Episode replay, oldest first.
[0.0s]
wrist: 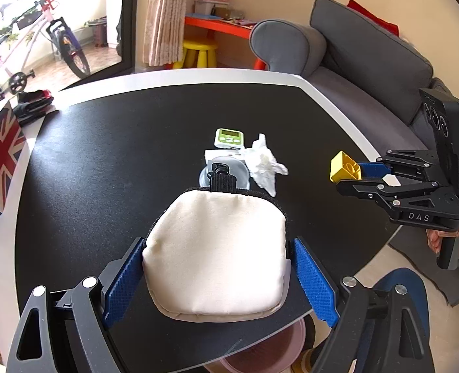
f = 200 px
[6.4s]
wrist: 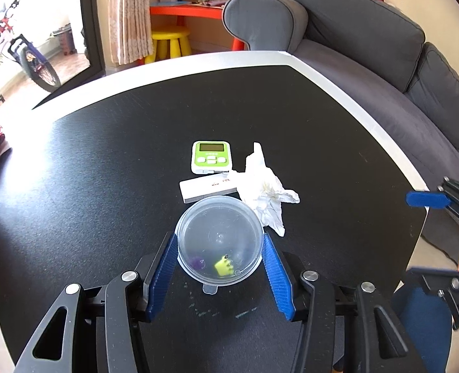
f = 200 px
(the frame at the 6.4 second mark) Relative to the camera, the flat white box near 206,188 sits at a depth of 183 mm.
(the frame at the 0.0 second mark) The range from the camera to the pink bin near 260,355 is 412 mm.
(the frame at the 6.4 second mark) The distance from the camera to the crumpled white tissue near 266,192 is 171 mm.
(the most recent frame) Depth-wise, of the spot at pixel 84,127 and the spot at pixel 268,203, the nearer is the spot at pixel 268,203.
